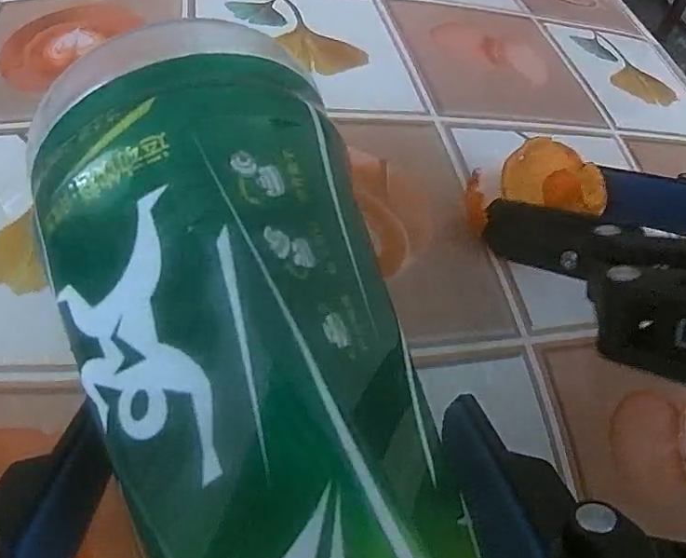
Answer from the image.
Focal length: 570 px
[request] For the log: distance between the peel @ [547, 171] and the green plastic bottle @ [221, 342]? Round it.
[reply] 13cm.
[request] Is the green plastic bottle @ [221, 342] nearer than 20cm to the camera or not? (yes/no)
[reply] Yes.
[request] From where this photo was taken, how far away is the spot at [128, 45]? Round it.
[reply] 10cm.
[request] Which sits in front relative to the camera, the peel @ [547, 171] or the spot at [9, 308]?
[reply] The spot at [9, 308].
